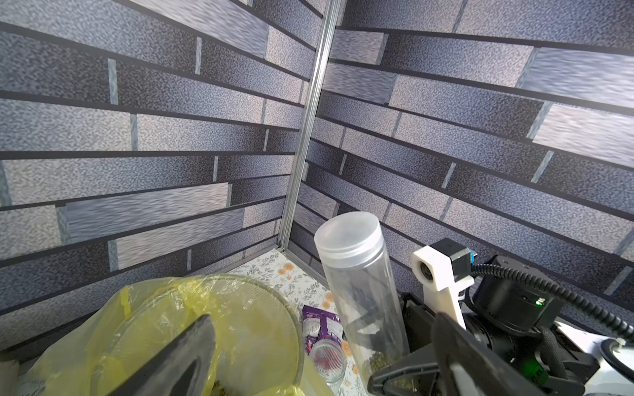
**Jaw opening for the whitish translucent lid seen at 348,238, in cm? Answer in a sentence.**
It's about 4.8 centimeters across.

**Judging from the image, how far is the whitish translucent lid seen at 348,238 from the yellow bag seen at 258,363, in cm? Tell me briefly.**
Estimated: 35.3 centimeters.

